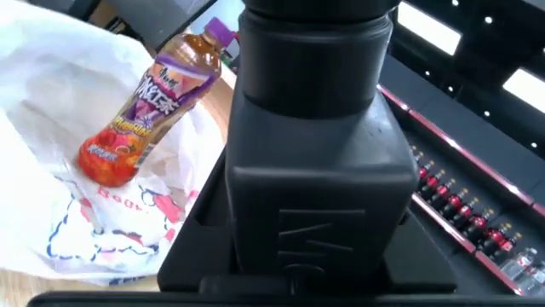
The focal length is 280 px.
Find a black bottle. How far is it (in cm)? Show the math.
Position in the image: (461, 217)
Edge pixels: (453, 225), (477, 199)
Size in the image = sqrt((477 - 453)^2 + (225 - 199)^2) = 35 px
Real size ≈ 28.1 cm
Depth = focal length * real size / size in the image = 280 * 28.1 / 35 = 224.8 cm
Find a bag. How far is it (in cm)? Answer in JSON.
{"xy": [88, 233], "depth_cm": 20.7}
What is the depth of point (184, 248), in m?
0.07
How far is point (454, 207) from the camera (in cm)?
219.2
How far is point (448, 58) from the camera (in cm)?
268.7
